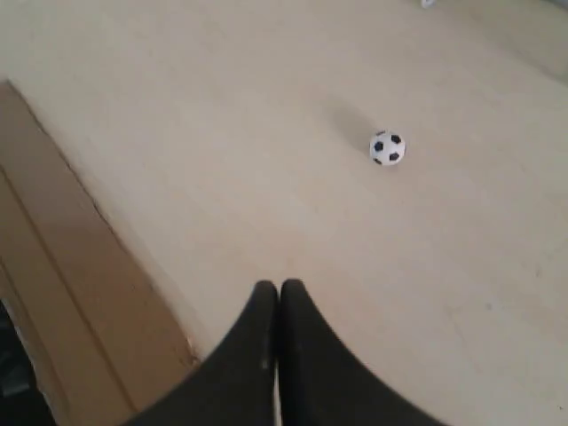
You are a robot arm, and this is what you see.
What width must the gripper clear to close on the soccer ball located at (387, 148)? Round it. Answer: Looks like 3 cm.
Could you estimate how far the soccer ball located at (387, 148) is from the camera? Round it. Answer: About 44 cm from the camera.
